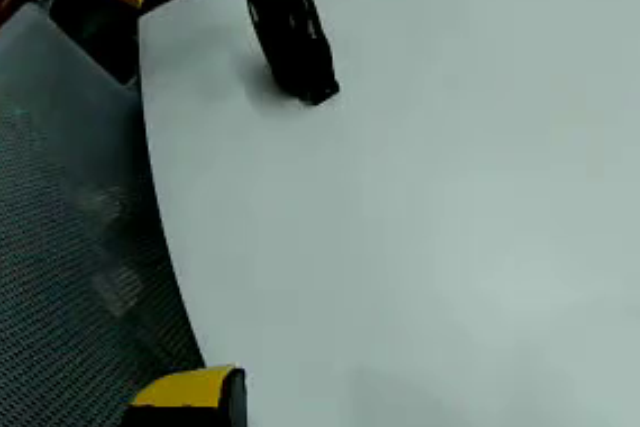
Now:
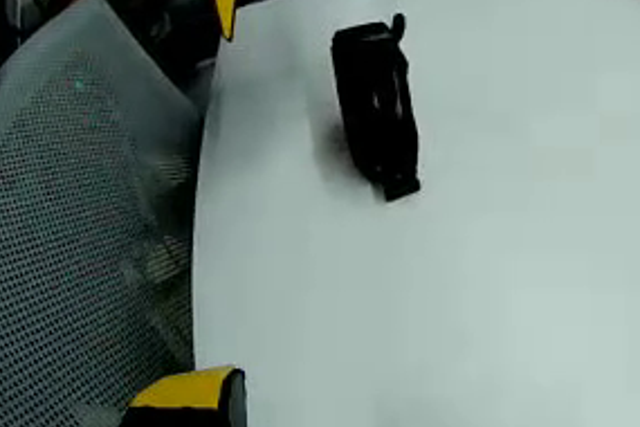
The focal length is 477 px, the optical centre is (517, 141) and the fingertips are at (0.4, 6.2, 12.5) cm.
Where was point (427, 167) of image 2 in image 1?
[343, 73]
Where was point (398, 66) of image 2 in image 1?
out of view
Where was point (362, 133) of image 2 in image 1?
[283, 53]
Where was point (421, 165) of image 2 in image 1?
[338, 72]
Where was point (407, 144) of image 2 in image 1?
[323, 60]
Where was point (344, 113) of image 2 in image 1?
[264, 47]
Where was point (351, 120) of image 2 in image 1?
[271, 49]
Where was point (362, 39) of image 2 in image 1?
out of view
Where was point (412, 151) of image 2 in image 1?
[327, 63]
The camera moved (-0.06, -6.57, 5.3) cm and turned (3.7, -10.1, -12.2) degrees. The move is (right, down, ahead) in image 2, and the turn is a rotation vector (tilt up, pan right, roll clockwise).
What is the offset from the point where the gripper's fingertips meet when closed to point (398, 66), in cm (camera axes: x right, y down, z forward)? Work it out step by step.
In image 1: out of view, so can't triangulate
Depth: about 28.7 cm
Right of the camera: about -7.4 cm
Down from the camera: about -4.7 cm
From the fingertips = (right, down, depth) - fingertips = (-7.4, -4.7, 28.7) - (0.4, 6.2, 12.5) = (-7.8, -10.9, 16.2) cm
Would the fingertips close on that exact spot? no
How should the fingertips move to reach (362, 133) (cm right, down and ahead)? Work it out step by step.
In image 1: (283, 53)
Lens distortion: too large to triangulate
Depth: about 28.8 cm
Right of the camera: about -9.7 cm
Down from the camera: about -0.5 cm
From the fingertips = (right, down, depth) - fingertips = (-9.7, -0.5, 28.8) - (0.4, 6.2, 12.5) = (-10.1, -6.7, 16.3) cm
Would the fingertips close on that exact spot? no
